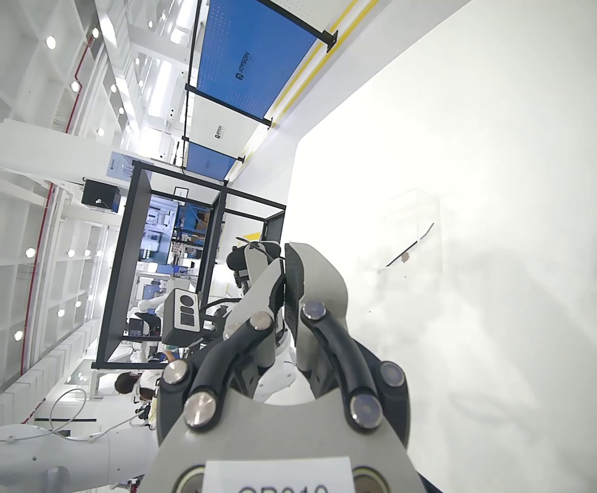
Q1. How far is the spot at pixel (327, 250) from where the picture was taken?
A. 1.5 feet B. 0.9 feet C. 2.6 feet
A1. A

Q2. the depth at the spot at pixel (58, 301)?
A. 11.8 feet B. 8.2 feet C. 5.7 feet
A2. A

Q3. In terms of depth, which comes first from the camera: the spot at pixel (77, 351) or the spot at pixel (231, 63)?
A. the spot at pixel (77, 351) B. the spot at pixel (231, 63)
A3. B

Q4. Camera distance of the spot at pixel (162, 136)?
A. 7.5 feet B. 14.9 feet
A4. B

